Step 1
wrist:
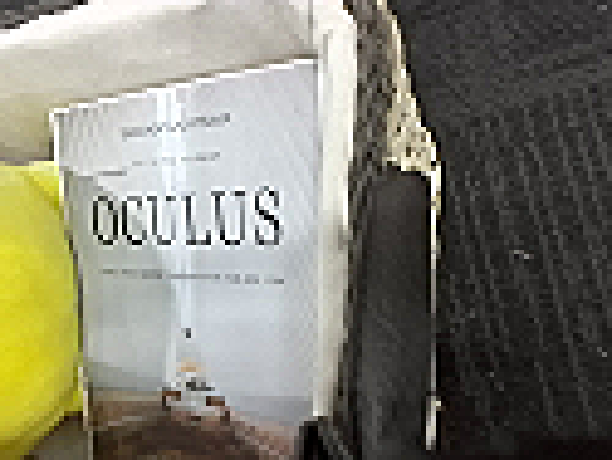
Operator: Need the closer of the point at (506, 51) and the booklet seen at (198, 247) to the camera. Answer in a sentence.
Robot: It looks like the booklet seen at (198, 247) is nearer.
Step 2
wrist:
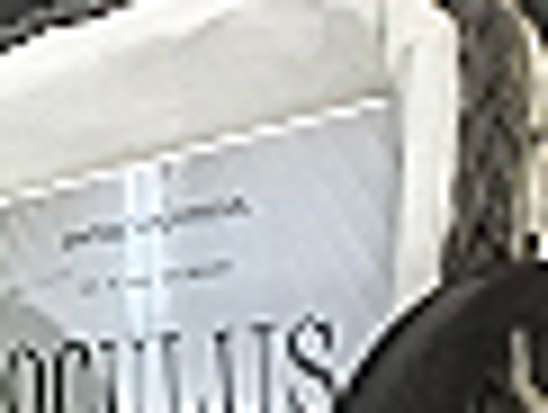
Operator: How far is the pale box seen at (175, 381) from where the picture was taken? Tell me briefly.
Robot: Estimated at 8.1 in.
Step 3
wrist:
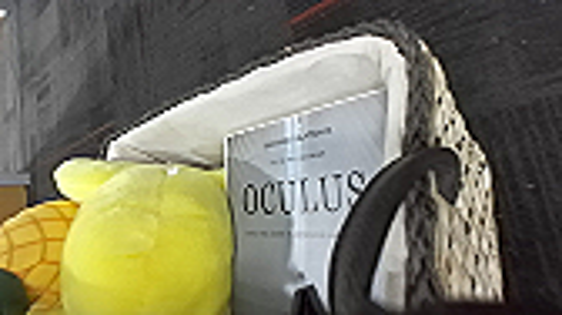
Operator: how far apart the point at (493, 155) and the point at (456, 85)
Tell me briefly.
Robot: About 3.9 in, straight-line.
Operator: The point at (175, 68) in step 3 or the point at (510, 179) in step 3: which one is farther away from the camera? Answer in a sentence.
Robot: The point at (175, 68) in step 3 is deeper.
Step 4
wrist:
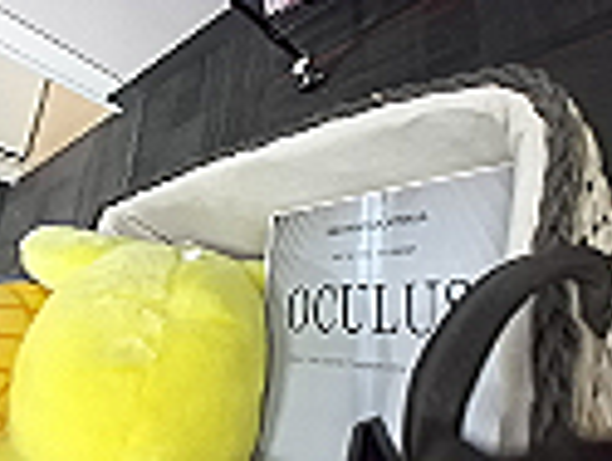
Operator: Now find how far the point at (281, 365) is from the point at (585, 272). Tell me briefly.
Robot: Approximately 6.9 in.
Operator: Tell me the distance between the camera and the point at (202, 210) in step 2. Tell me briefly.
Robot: Around 8.4 in.
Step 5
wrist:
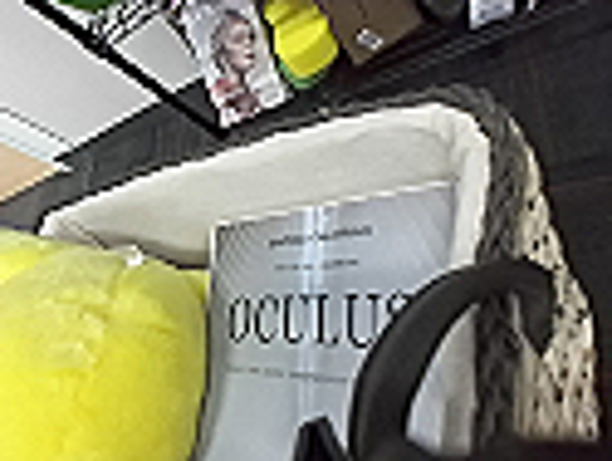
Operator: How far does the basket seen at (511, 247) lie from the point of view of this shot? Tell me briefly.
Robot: 6.2 in, roughly.
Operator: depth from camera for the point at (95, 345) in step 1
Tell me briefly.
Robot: Maybe 9.5 in.
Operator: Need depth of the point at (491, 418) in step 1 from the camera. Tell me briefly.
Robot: Close to 10.3 in.
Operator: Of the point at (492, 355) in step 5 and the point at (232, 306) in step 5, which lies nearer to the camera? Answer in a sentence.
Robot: The point at (492, 355) in step 5 is the nearer one.
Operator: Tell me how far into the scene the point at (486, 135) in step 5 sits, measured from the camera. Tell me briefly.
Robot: Approximately 6.7 in.
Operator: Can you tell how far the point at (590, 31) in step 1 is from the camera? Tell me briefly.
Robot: Maybe 10.8 in.
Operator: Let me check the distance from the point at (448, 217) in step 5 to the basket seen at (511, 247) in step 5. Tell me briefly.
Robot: approx 2.4 in
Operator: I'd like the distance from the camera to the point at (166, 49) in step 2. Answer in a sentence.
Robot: The depth is 7.9 in.
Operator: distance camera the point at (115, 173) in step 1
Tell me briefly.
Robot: About 8.6 in.
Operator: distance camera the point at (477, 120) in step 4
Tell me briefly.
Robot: 7.2 in.
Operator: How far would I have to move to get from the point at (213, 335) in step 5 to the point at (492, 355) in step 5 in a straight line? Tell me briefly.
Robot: Just about 7.2 in.
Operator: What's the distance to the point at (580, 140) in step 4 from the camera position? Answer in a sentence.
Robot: That's 6.1 in.
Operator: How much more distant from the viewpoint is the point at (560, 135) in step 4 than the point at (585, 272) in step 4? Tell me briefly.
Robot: Around 1.1 in, I think.
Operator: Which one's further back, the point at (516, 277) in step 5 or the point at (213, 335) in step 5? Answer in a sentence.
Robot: The point at (213, 335) in step 5 is further away.
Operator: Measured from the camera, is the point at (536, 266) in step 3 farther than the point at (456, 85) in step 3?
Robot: nope
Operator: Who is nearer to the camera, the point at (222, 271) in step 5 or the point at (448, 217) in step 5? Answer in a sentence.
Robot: The closer one is the point at (448, 217) in step 5.
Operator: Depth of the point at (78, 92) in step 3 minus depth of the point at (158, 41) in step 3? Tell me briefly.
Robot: 11.4 in.
